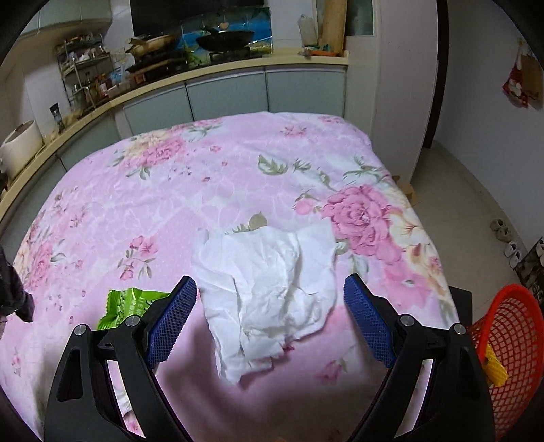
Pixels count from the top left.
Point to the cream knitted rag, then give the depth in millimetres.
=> I can't find the cream knitted rag in this picture.
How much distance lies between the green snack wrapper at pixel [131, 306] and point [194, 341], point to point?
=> roughly 45 mm
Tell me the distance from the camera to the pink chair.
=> I don't see a pink chair.
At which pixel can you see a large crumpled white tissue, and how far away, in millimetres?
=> [272, 292], 105 mm
